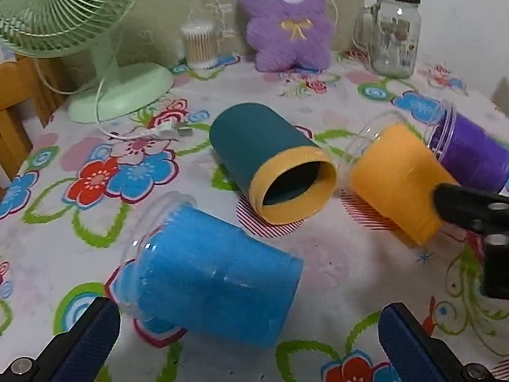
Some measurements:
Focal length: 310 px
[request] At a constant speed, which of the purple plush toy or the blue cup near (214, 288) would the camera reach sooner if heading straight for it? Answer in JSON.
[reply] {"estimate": "the blue cup"}
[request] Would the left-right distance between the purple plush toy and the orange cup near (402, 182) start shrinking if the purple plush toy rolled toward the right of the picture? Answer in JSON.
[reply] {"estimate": "yes"}
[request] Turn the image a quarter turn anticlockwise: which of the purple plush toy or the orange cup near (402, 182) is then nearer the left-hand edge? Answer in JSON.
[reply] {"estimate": "the purple plush toy"}
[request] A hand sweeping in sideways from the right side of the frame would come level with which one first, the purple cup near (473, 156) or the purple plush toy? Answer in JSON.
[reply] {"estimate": "the purple cup"}
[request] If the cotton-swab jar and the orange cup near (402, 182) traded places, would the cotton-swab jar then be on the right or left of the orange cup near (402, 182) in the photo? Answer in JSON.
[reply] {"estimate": "right"}
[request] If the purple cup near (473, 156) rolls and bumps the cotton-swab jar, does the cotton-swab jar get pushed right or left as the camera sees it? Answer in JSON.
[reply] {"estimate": "left"}
